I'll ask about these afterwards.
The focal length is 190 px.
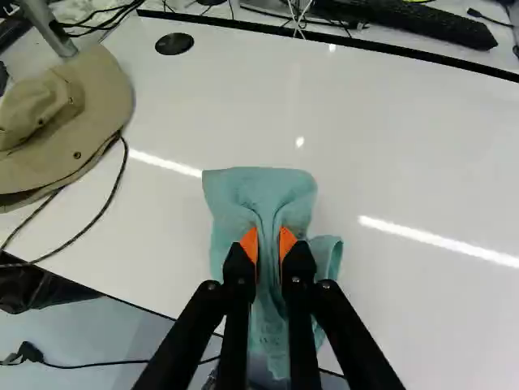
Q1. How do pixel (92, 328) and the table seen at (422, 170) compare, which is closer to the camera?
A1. The table seen at (422, 170)

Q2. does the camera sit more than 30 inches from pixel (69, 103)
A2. Nope

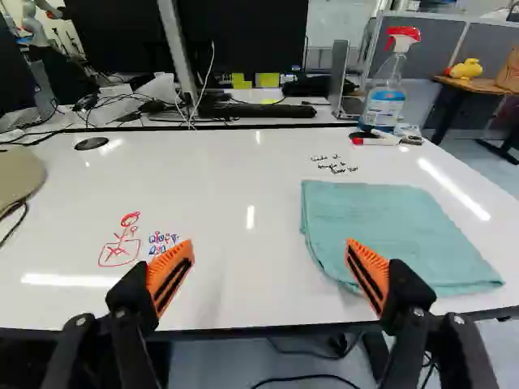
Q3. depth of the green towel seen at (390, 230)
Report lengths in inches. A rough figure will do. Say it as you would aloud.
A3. Twelve inches

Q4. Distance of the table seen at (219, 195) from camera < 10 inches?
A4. Nope

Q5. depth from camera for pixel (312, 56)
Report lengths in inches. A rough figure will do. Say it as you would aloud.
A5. One hundred ninety-four inches

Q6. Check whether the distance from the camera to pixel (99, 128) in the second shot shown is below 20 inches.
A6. Nope

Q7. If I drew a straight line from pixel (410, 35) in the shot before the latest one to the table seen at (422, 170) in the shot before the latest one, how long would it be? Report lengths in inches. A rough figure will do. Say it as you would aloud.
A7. Sixteen inches

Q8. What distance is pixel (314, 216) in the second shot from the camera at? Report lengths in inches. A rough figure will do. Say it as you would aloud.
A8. Thirteen inches

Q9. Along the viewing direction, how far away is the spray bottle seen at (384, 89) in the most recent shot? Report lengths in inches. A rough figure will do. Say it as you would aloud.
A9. Twenty-two inches

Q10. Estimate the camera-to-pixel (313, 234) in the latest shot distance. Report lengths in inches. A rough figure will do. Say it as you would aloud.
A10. Twelve inches

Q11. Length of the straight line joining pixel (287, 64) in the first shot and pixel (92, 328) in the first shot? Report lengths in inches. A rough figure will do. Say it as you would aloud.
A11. Fifty-one inches

